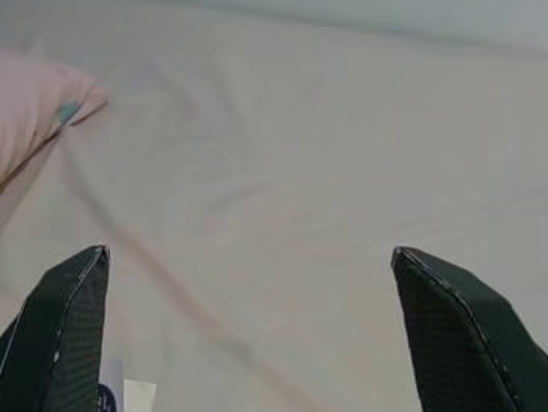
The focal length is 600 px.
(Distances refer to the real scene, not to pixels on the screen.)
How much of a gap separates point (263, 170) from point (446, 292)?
0.591 metres

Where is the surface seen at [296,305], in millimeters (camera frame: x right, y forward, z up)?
(18, 537, -86)

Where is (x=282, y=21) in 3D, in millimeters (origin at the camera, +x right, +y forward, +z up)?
(12, 955, 290)

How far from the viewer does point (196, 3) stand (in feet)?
3.259

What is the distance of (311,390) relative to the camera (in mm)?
476

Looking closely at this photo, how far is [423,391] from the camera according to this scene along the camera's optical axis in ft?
0.341

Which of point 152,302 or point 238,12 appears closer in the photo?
point 152,302

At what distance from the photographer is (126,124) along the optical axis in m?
0.734

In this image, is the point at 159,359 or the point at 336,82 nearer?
the point at 159,359

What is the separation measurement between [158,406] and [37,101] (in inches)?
15.19

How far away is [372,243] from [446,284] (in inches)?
20.22

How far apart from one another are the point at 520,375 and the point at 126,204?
1.882ft

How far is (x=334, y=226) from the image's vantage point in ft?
2.029

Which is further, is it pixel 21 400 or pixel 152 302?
pixel 152 302

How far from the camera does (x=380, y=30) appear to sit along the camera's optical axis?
966 millimetres

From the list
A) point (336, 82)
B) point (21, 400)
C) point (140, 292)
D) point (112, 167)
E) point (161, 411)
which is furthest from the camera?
point (336, 82)

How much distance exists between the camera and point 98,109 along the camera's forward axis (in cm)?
75.5

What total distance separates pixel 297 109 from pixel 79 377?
0.711 metres

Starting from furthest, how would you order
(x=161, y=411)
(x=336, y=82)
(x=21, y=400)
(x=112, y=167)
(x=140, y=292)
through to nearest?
1. (x=336, y=82)
2. (x=112, y=167)
3. (x=140, y=292)
4. (x=161, y=411)
5. (x=21, y=400)

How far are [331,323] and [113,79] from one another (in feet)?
1.537

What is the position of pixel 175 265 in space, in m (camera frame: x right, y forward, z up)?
(-0.092, 0.559, -0.055)

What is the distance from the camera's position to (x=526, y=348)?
0.273ft

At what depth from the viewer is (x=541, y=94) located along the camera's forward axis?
846 mm
